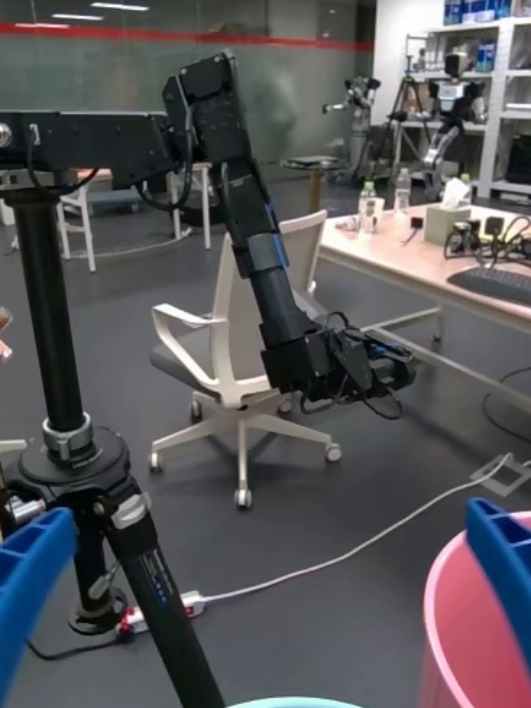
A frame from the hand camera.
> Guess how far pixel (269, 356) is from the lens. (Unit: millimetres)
roughly 452 millimetres
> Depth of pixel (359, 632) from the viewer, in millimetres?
roughly 1452 millimetres
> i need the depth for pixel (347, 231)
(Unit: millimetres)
roughly 2298 millimetres
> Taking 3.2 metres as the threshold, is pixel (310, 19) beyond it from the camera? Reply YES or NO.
YES
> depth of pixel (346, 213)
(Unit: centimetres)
roughly 590.5 centimetres
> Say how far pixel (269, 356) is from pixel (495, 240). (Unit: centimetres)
roughly 181.2 centimetres
